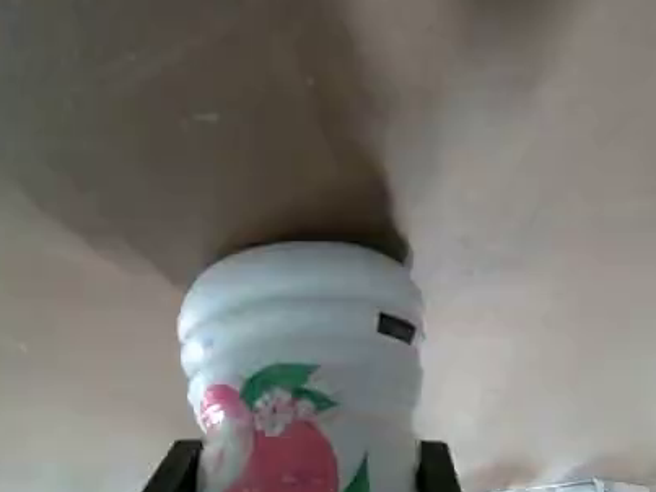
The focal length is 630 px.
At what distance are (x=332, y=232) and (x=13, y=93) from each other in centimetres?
7.2

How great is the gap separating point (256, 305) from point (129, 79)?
0.180ft

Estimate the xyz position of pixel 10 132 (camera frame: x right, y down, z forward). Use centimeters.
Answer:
(-5.5, -2.0, 11.1)

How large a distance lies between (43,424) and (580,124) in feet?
0.946

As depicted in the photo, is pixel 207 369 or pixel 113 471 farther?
pixel 113 471

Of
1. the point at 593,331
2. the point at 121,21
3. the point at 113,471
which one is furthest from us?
the point at 113,471

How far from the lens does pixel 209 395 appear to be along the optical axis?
132mm

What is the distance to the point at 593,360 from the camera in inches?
10.34

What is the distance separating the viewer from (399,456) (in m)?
0.130

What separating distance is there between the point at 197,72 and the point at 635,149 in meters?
0.086

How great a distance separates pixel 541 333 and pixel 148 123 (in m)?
0.167

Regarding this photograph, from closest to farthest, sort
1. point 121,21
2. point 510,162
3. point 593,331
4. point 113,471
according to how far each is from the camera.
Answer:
point 121,21
point 510,162
point 593,331
point 113,471

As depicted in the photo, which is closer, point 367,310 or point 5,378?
point 367,310

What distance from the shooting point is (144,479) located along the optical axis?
50.1cm

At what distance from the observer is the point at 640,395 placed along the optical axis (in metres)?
0.333

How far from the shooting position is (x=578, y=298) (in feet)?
0.645

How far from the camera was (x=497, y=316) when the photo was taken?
208mm

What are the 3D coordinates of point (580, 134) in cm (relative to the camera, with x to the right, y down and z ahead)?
(4.8, -2.1, 12.0)

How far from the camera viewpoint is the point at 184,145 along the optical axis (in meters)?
0.117

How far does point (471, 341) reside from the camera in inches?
9.03

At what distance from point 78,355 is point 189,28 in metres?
0.158

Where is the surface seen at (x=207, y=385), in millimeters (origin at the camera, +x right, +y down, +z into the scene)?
(-25, 29, 134)

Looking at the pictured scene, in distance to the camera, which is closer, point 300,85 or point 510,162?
point 300,85
